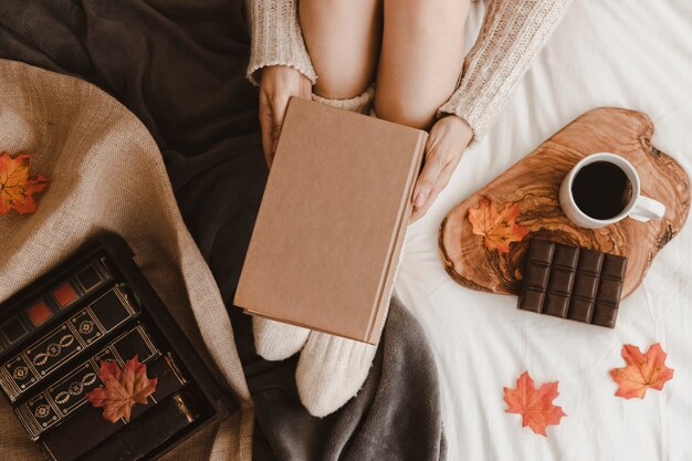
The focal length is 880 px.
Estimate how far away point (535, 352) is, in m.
1.11
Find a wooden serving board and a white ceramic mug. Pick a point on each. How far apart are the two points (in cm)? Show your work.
Wooden serving board: at (549, 213), depth ≈ 109.6 cm
White ceramic mug: at (630, 209), depth ≈ 101.4 cm
Difference across the image ≈ 7.4 cm
Depth difference = 109.6 - 101.4 = 8.2 cm
Distance = sqrt(difference across the image^2 + depth difference^2) = sqrt(7.4^2 + 8.2^2) = 11.0 cm
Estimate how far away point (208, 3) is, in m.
1.23
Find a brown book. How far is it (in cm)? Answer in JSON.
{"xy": [332, 222], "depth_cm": 83.4}
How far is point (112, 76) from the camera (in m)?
1.22
